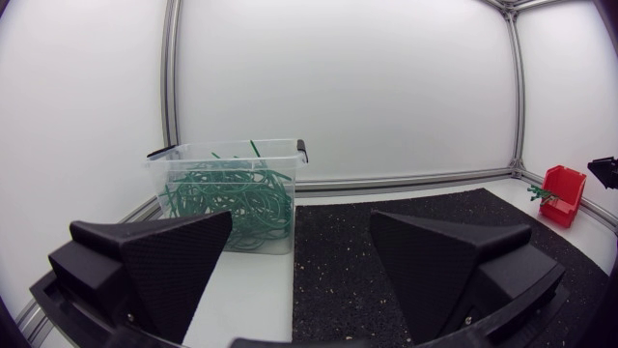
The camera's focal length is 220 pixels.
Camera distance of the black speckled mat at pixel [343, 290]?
Approximately 249 millimetres.

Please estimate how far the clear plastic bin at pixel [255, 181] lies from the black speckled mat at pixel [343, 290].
Approximately 196 millimetres.

